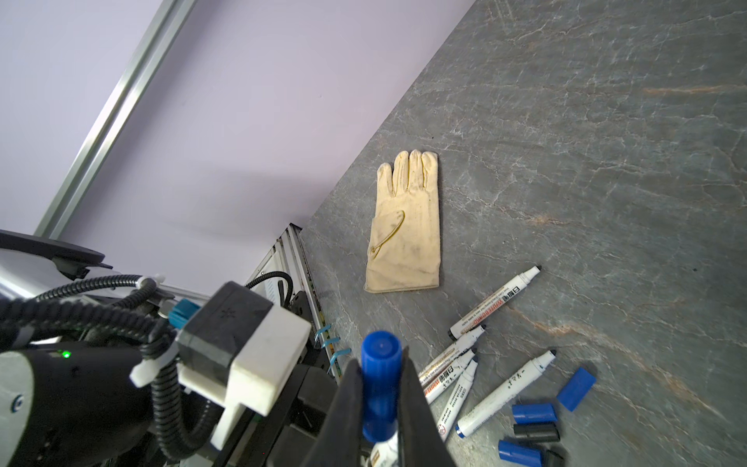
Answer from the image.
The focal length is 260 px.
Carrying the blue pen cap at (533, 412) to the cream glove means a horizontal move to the left in the frame.
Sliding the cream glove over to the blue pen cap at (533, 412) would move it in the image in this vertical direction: down.
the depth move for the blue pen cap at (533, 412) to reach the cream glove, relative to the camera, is farther
